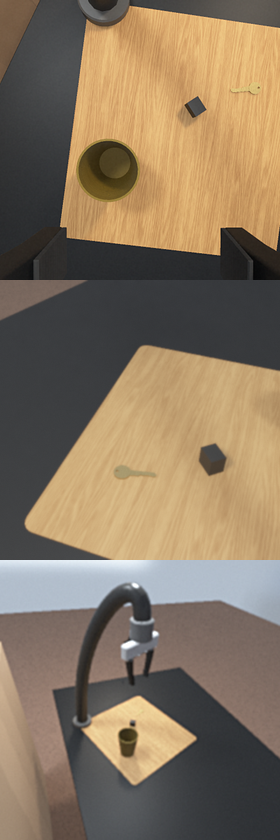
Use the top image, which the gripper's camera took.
the key at pixel (250, 88) range from camera (centimetres)	46.4
estimated 3D distance, pixel (110, 214) to the key at pixel (250, 88) (centimetres)	34.0
pixel (223, 113) depth from viewpoint (centimetres)	46.6
